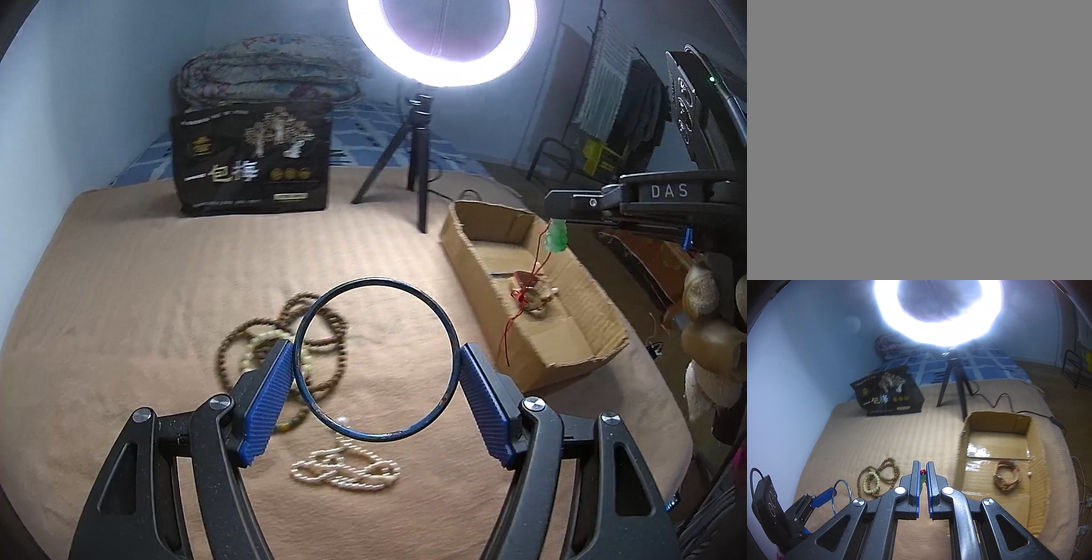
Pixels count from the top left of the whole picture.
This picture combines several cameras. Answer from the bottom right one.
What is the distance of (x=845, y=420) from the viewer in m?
0.544

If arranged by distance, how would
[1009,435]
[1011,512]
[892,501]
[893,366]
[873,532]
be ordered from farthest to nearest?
1. [893,366]
2. [1009,435]
3. [1011,512]
4. [892,501]
5. [873,532]

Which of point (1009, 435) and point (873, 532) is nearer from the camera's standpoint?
point (873, 532)

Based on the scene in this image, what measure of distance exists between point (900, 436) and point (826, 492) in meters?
0.259

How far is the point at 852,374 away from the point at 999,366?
894mm

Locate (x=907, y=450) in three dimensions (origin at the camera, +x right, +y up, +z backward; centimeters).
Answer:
(-3.7, -5.5, -34.9)

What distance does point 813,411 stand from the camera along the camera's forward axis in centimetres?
50.3

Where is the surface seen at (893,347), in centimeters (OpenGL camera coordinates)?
(-22.5, 67.7, -93.4)

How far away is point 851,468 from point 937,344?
1.370 feet

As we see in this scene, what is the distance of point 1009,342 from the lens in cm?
104.9

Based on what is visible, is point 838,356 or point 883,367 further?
point 883,367

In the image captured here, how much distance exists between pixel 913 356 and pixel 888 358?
0.874 feet

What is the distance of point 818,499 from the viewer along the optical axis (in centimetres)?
15.3

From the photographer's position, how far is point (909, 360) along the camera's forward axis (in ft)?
2.833

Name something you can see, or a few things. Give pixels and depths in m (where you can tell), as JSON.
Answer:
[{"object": "blue checked sheet", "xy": [984, 366], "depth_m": 0.567}, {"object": "cardboard box", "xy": [1036, 495]}, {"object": "black cable", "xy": [1012, 404]}]

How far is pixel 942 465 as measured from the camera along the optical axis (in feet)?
0.959

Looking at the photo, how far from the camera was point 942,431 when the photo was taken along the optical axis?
1.177 ft

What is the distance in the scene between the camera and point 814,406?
509 mm
